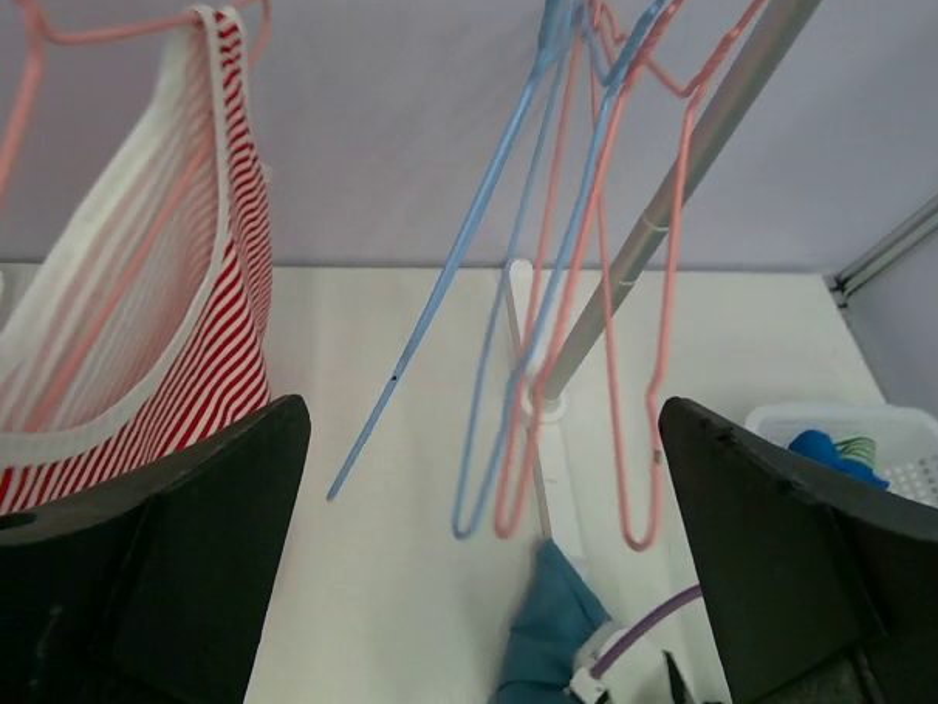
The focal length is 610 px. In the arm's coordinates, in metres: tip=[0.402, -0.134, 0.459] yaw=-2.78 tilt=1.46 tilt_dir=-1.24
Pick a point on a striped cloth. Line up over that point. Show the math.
Striped cloth: pixel (132, 356)
Where the gripper would land: (351, 641)
Error right in the image ≈ -0.146 m
Error up in the image ≈ 0.096 m
Image right, in the arm's axes = (cos(yaw), sin(yaw)) = (cos(-2.78), sin(-2.78)) = (-0.935, -0.354)
Image up, in the arm's axes = (-sin(yaw), cos(yaw)) = (0.354, -0.935)
Move = error right × image right + error up × image up = -0.146 × (-0.935, -0.354) + 0.096 × (0.354, -0.935) = (0.170, -0.038) m
New position = tip + move = (0.402, -0.134) + (0.170, -0.038) = (0.572, -0.172) m
Distance to move = √(0.170² + (-0.038)²) = 0.174 m
Lined up to begin with (within 0.02 m)? 0.174 ≥ 0.02, so no
